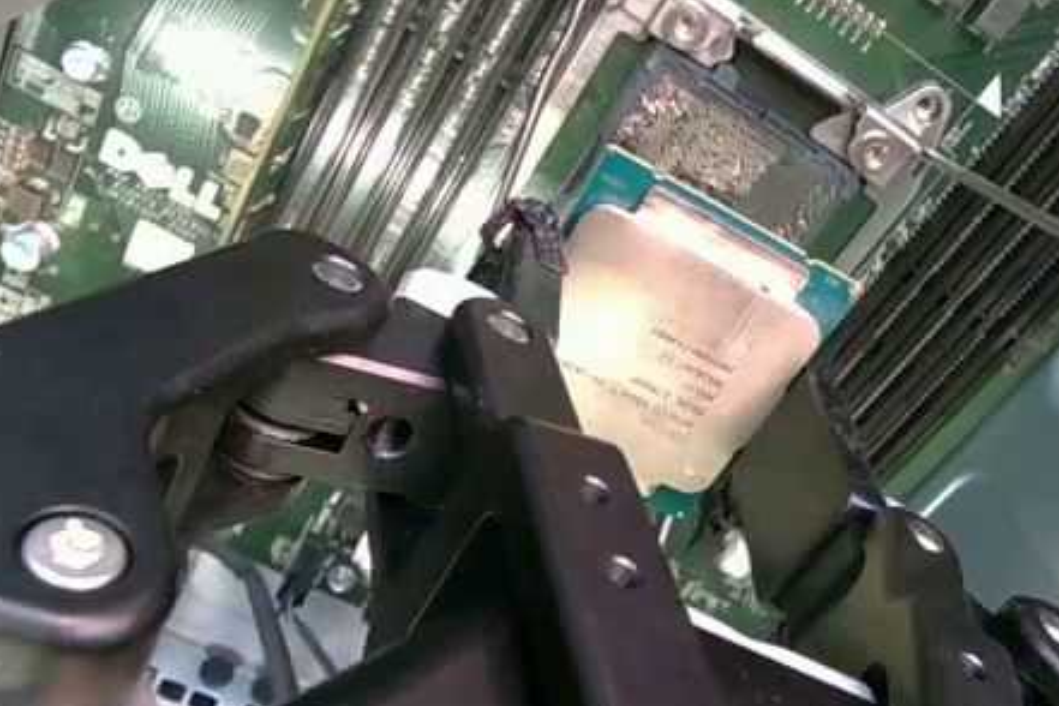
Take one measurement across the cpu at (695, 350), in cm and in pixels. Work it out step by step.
Physical span ≈ 4.1 cm
Edges: (569, 269), (777, 403)
Span in pixels = √((777 − 569)² + (403 − 269)²) = 247 px
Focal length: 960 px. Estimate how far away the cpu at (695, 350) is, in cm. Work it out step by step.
Depth = focal length × physical span / span in pixels = 960 × 4.1 / 247 = 15.9 cm
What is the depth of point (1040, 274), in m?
0.209
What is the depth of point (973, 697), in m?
0.092
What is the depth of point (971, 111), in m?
0.192
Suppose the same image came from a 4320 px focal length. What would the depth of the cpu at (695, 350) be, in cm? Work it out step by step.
Depth = focal length × physical span / span in pixels = 4320 × 4.1 / 247 = 71.7 cm
